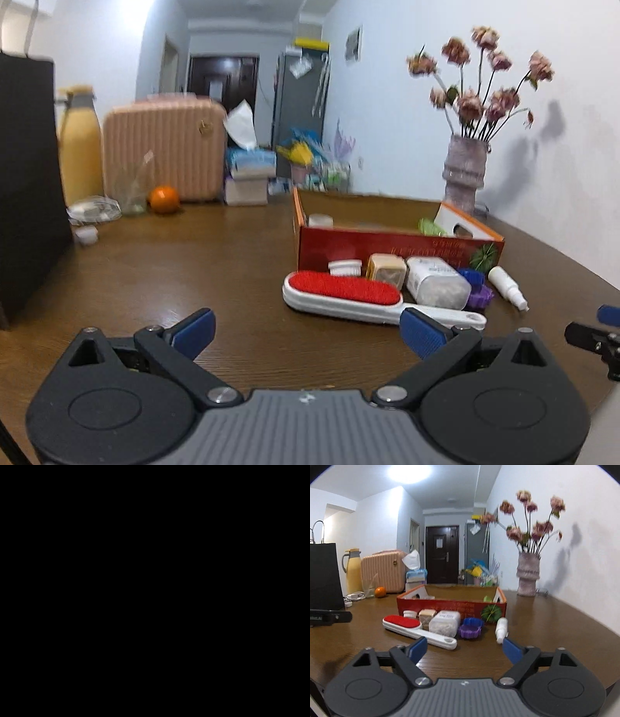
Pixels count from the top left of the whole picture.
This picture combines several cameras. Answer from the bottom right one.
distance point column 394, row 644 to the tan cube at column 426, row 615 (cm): 12
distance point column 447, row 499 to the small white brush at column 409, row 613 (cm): 418
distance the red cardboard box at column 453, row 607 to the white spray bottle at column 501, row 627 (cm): 14
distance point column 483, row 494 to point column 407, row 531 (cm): 205
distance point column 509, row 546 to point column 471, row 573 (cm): 137
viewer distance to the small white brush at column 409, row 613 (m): 0.38
